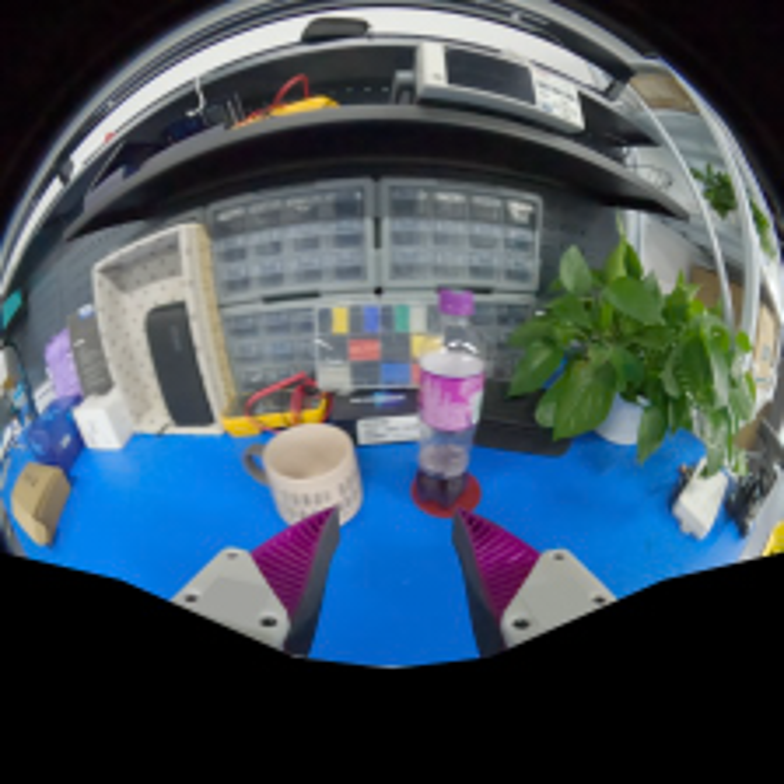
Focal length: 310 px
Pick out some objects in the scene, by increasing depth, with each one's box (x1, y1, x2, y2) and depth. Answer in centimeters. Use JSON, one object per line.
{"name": "clear plastic bottle", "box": [416, 290, 486, 508], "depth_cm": 24.9}
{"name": "red round coaster", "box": [410, 476, 483, 518], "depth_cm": 35.7}
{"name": "beige mug", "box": [242, 424, 364, 525], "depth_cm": 35.8}
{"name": "black rectangular case", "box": [147, 304, 214, 427], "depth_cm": 37.1}
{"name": "clear plastic drawer cabinet", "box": [206, 178, 378, 304], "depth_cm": 41.6}
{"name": "clear plastic drawer cabinet", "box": [382, 178, 542, 290], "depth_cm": 42.8}

